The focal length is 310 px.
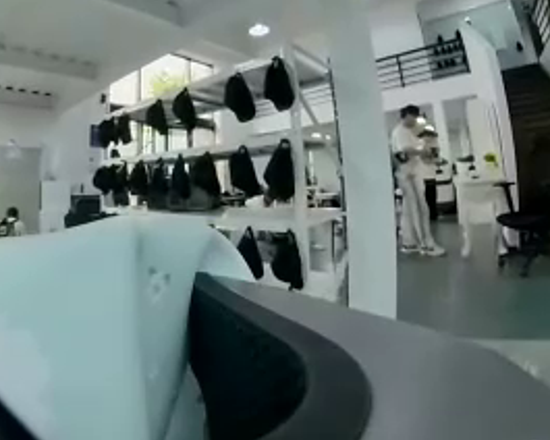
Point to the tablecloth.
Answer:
(69, 355)

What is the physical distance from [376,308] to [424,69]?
648.3 centimetres

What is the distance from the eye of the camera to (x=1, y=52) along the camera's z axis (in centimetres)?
232.3

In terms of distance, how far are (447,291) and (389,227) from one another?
105.0 cm

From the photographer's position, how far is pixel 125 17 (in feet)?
7.574

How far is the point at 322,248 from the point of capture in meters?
4.290

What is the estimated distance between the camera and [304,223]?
148.0 cm

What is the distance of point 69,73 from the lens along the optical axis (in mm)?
3064

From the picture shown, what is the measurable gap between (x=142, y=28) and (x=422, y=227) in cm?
371.2

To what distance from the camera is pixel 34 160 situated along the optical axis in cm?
400.7

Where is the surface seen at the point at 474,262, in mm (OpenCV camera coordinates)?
(1878, 480, 2977)

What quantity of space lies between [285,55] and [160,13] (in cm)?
155.9

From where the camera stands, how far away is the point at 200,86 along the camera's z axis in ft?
5.686

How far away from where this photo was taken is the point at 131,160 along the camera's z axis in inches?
85.52

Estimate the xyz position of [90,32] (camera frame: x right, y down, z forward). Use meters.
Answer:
(-1.878, -1.868, 2.450)
